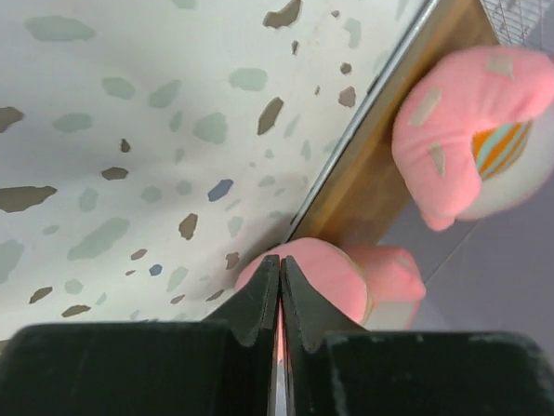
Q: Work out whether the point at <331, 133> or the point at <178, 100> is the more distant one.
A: The point at <331, 133>, by depth.
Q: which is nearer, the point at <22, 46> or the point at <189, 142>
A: Should be the point at <22, 46>.
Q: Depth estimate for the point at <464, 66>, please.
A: About 199 millimetres.
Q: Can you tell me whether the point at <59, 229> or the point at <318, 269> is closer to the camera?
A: Pretty sure it's the point at <59, 229>.
